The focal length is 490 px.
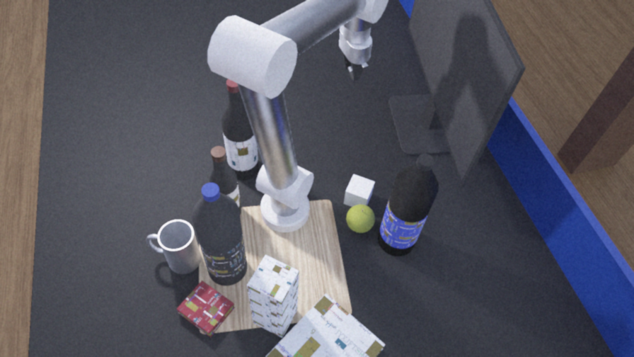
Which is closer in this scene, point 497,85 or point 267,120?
point 267,120

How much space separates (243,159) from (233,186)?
12.1cm

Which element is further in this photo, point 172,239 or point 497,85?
point 172,239

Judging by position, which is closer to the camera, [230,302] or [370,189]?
[230,302]

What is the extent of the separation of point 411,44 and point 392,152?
46.6 cm

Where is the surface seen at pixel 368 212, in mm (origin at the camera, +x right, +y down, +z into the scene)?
(119, 78, 1145)

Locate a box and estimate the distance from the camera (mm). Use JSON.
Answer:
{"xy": [274, 295], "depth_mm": 871}

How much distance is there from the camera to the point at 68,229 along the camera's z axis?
45.18 inches

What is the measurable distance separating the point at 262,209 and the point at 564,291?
717mm

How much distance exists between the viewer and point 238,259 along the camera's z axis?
1014 mm

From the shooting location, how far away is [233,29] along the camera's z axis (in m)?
0.69

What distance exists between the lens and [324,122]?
4.535 feet

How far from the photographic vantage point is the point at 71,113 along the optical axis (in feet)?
4.44

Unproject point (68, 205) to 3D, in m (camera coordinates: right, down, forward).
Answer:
(-0.598, 0.066, 1.184)

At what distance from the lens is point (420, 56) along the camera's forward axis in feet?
4.50

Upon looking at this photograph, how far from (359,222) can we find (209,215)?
0.39 metres

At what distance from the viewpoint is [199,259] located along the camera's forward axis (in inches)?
43.34

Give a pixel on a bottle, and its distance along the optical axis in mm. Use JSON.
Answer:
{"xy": [220, 236], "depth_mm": 906}

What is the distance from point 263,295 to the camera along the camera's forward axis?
88.2 cm

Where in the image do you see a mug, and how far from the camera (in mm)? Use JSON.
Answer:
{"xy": [176, 239], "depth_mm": 1103}
